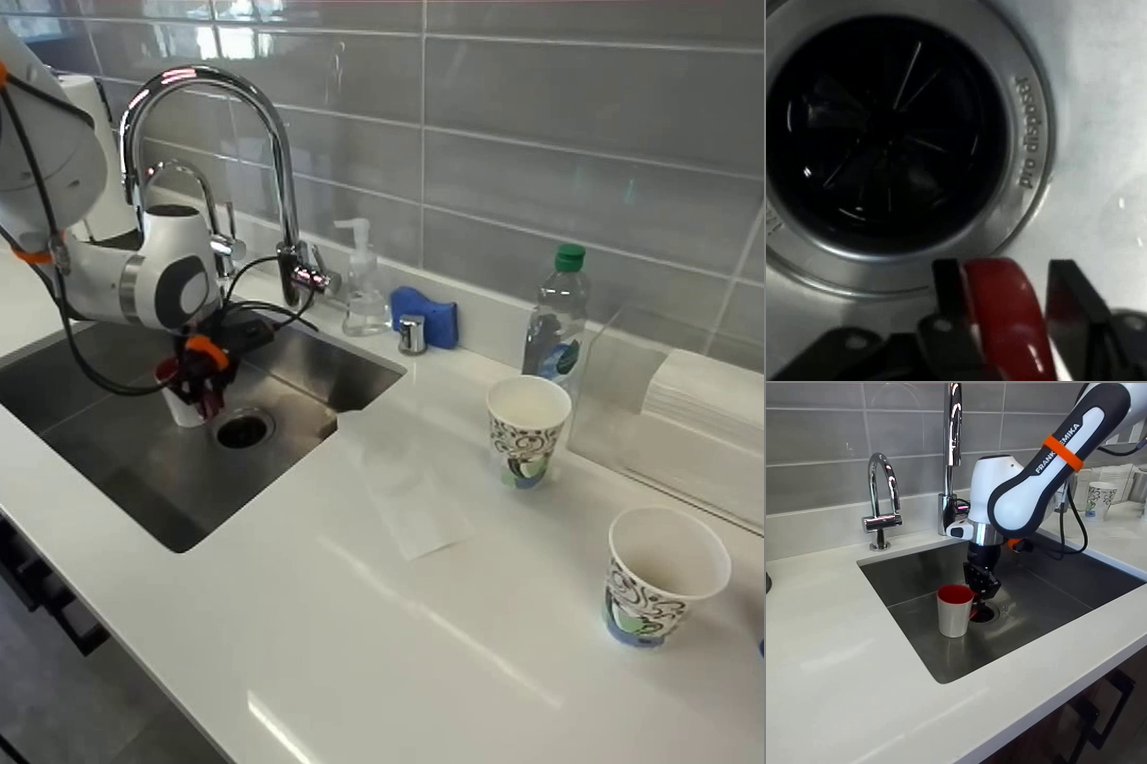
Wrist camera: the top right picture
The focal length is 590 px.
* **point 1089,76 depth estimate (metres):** 0.209
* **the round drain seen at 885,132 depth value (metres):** 0.221
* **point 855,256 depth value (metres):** 0.219
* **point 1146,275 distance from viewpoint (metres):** 0.237
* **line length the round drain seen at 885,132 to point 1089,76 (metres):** 0.074
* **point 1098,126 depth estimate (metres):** 0.215
